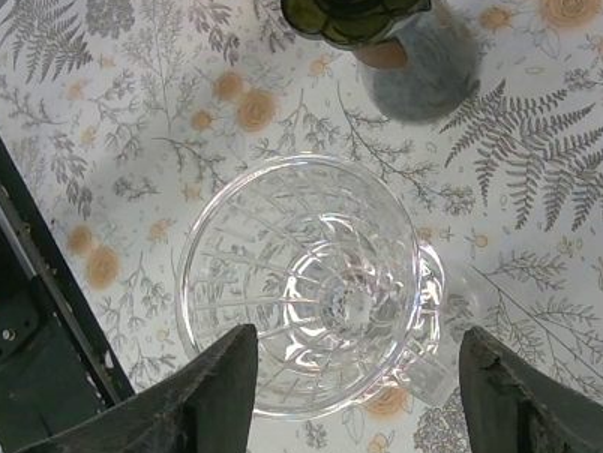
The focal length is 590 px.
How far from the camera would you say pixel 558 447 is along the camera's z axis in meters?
0.072

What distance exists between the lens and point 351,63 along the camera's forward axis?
0.492 m

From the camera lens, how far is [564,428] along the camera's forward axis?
0.078 m

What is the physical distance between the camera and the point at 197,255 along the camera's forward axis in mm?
258

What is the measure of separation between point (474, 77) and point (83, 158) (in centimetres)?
38.2

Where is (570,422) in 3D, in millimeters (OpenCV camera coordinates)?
(39, 28, 80)

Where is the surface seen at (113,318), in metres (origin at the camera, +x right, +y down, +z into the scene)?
(-0.167, 0.083, 0.539)

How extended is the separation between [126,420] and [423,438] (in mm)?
344

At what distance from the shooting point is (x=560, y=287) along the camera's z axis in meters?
0.377

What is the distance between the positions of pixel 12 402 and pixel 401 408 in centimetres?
37.2

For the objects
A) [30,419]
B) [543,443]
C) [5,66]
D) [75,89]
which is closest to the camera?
[543,443]

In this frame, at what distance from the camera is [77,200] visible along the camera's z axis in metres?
0.593

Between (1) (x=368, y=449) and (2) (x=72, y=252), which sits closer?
(1) (x=368, y=449)

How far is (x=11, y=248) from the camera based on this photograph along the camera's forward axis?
0.609m

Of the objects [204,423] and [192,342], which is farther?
[192,342]

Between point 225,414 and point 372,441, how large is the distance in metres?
0.323

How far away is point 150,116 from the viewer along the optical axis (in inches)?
22.71

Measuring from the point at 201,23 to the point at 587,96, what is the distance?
0.355 meters

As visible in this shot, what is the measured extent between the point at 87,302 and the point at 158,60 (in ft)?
0.782

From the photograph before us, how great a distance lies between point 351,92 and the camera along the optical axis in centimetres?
48.5

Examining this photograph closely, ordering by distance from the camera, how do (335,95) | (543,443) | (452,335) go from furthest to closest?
(335,95)
(452,335)
(543,443)

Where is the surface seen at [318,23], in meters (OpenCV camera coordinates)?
(0.011, -0.116, 0.346)
